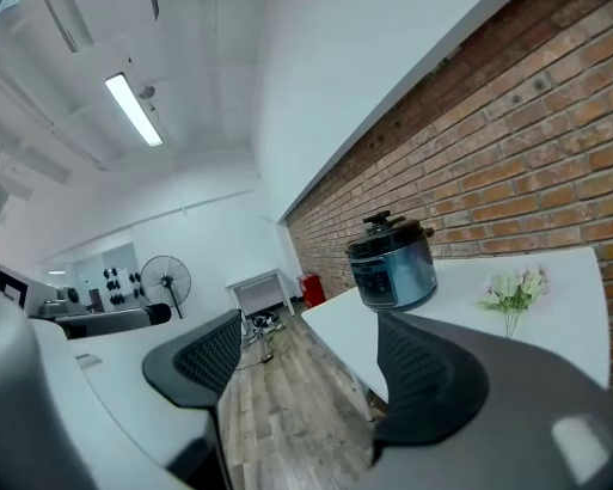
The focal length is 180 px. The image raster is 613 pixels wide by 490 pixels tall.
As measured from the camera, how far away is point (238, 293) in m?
2.820

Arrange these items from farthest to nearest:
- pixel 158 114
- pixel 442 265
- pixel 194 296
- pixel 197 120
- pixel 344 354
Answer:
pixel 194 296 → pixel 197 120 → pixel 158 114 → pixel 442 265 → pixel 344 354

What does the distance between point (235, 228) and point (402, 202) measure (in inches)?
106.31

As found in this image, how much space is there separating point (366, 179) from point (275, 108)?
1261 mm

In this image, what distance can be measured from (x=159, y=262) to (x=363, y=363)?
3.270 metres

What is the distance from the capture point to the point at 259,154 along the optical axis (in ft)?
8.715

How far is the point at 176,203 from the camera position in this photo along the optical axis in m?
2.689

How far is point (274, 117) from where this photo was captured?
1.569 m

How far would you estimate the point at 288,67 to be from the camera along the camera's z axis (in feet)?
3.166

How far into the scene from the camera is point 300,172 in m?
1.443

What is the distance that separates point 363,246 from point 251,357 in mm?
1933

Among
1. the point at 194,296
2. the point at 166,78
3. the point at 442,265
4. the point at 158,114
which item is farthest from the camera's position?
the point at 194,296

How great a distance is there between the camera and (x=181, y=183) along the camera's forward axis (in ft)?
8.937

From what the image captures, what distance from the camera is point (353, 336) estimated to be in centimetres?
45.2

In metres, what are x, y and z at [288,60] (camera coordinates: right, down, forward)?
(-0.129, -1.337, 0.920)

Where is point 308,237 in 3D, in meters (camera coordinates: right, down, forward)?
(0.030, -0.095, 2.215)

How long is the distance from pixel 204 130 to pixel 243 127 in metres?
0.666

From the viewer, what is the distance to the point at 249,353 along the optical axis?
188.9 centimetres

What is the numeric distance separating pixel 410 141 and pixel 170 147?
11.799 feet

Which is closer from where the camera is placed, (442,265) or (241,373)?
(442,265)

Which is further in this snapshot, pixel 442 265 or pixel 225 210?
pixel 225 210

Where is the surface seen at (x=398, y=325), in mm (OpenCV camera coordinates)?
(43, 38, 77)
